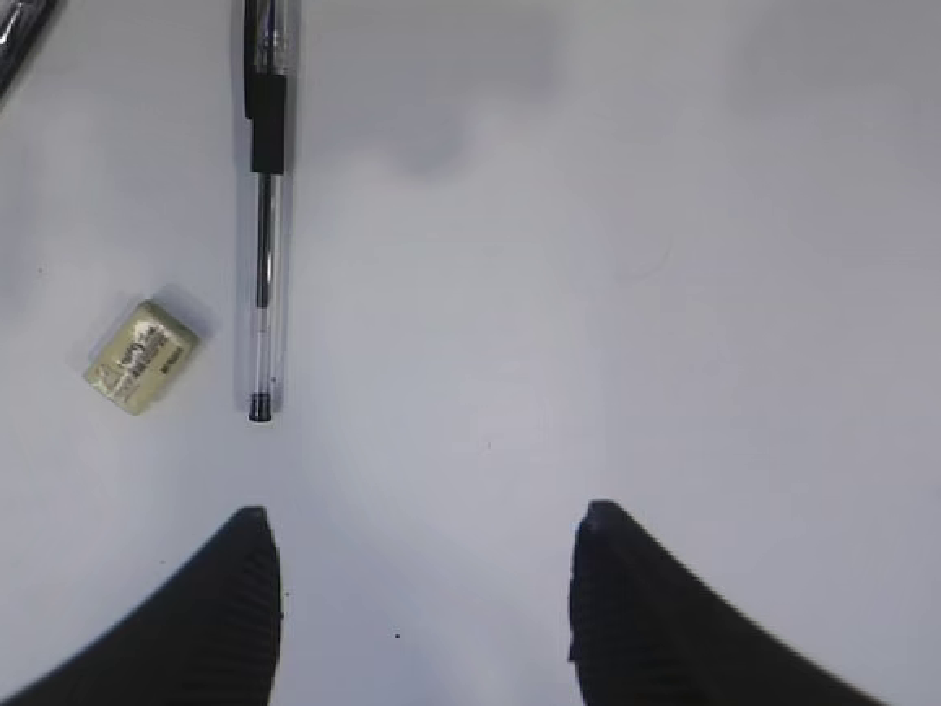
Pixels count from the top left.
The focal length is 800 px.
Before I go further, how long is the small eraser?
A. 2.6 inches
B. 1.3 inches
B
